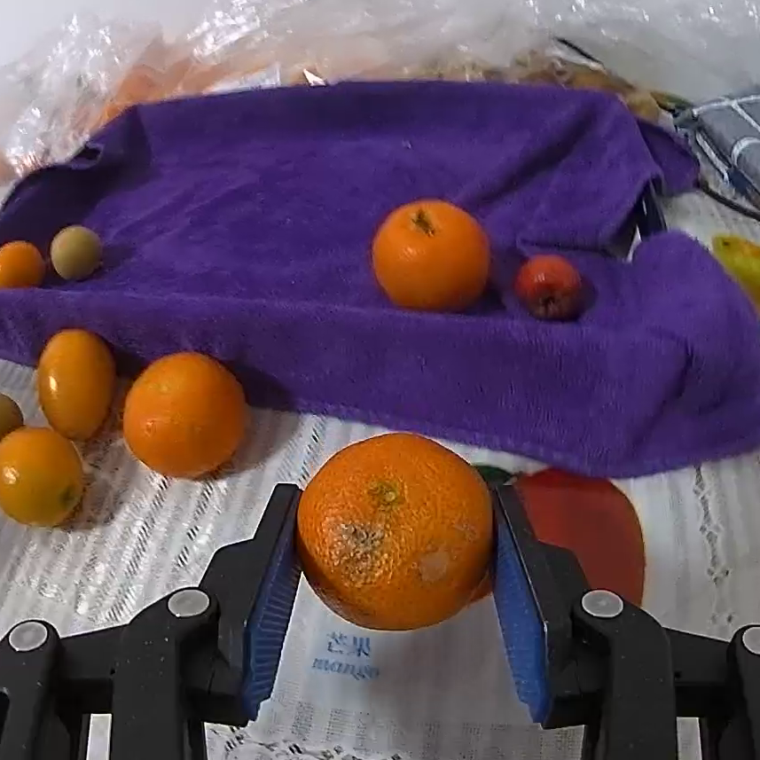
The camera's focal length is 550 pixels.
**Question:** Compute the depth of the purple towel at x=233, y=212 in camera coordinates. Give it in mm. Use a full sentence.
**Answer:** Seen from the camera, the purple towel at x=233, y=212 lies at a depth of 264 mm.

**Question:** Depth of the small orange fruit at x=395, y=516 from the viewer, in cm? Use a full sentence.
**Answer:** The small orange fruit at x=395, y=516 appears at a camera distance of 9.6 cm.

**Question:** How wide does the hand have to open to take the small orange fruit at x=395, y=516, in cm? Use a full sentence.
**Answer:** The small orange fruit at x=395, y=516 has a width of 3.8 cm.

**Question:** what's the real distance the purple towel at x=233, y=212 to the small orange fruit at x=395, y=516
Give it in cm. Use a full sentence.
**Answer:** The straight-line distance between the purple towel at x=233, y=212 and the small orange fruit at x=395, y=516 is 21.4 cm.

